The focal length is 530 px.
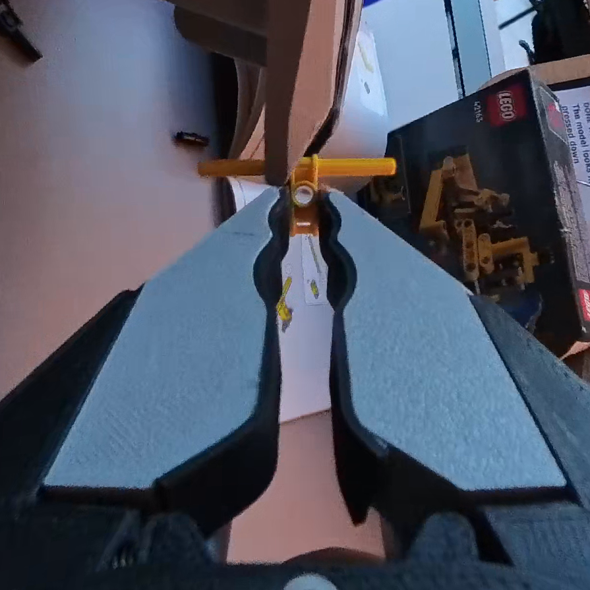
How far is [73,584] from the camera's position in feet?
0.181

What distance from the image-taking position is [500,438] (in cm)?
7.2

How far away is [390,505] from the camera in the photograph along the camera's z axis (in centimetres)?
7.5

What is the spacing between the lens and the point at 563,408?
0.248 ft

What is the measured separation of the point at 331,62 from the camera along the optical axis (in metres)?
0.131

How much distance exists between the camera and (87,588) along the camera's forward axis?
0.180 ft

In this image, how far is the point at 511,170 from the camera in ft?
0.896
